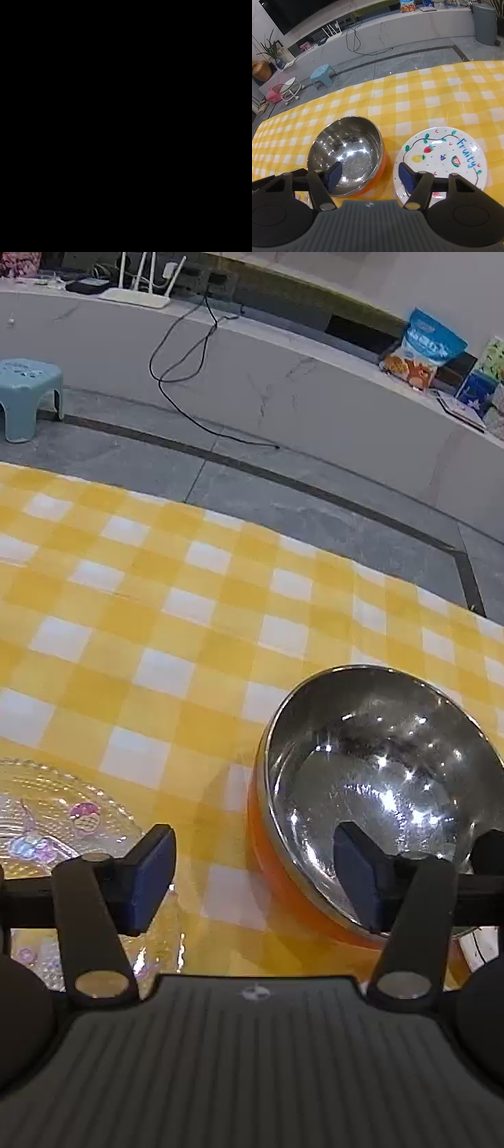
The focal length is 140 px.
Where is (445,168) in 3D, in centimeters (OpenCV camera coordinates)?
(9.9, 6.0, 18.9)

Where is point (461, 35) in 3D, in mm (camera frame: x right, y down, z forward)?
(843, -908, 1071)

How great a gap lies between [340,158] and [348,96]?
0.202m

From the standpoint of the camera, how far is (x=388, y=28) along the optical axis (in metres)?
1.151

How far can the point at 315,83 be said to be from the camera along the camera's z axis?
1.300 m

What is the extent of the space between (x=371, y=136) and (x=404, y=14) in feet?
4.719

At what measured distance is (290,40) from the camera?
1400 mm

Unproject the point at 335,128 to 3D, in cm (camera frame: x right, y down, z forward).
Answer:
(-6.9, 0.3, 22.8)

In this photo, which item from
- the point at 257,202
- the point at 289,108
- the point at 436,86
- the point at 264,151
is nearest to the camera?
the point at 257,202

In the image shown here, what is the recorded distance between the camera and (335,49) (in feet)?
4.428

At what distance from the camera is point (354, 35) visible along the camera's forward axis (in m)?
1.217

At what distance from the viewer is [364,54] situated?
1403mm

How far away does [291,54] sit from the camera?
1.521 meters

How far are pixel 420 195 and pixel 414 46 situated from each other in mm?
1416

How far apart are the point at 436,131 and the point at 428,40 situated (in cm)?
135.9

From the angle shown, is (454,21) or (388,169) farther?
(454,21)

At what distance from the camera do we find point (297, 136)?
0.363 metres

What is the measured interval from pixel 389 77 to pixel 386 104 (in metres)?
0.095

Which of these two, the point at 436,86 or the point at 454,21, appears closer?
the point at 436,86

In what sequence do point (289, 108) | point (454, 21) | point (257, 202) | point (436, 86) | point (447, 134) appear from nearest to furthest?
point (257, 202) < point (447, 134) < point (436, 86) < point (454, 21) < point (289, 108)

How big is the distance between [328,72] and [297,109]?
933 millimetres

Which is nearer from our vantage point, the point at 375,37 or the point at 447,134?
the point at 447,134

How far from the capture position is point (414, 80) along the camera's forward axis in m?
0.325
